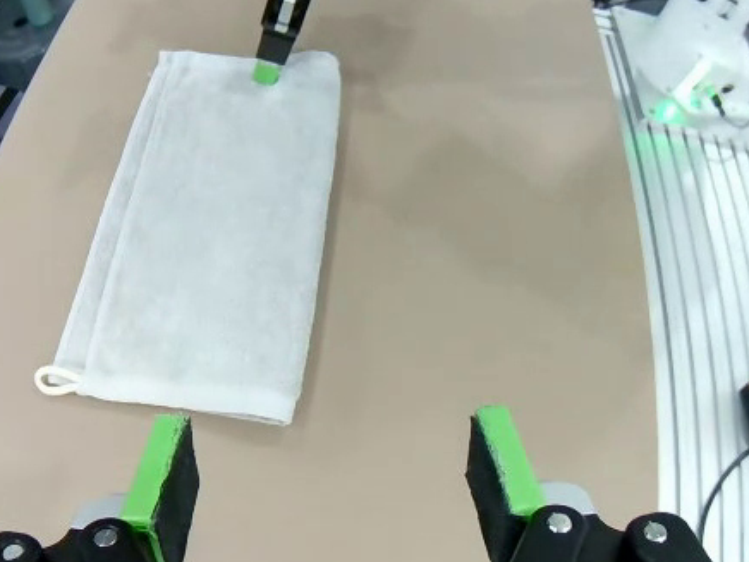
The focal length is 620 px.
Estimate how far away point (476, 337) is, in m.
0.467
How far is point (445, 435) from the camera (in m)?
0.432
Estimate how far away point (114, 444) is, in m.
0.418
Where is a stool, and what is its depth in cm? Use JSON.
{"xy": [2, 47], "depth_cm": 121.3}
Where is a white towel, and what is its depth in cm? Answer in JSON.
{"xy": [198, 291], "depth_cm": 47.2}
